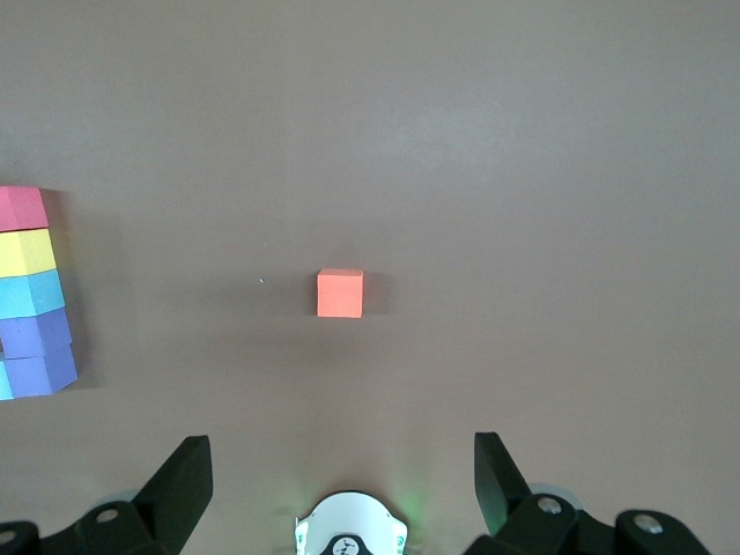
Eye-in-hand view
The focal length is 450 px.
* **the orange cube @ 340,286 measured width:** 6.1 cm
